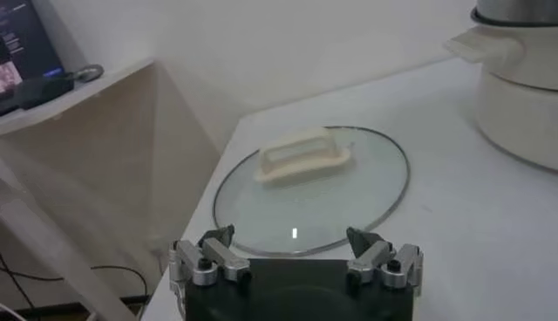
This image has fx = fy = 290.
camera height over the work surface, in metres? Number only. 0.234
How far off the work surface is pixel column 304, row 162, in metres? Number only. 0.028
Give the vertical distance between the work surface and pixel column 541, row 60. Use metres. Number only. 0.116
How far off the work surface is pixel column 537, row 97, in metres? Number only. 0.082
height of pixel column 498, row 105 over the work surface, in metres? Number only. 0.059
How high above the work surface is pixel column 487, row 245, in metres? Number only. 0.000
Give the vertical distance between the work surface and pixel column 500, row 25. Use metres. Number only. 0.145
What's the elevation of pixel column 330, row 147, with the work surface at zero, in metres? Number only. 0.040
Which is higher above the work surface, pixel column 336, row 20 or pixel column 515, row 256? pixel column 336, row 20
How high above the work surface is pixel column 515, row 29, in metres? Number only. 0.142
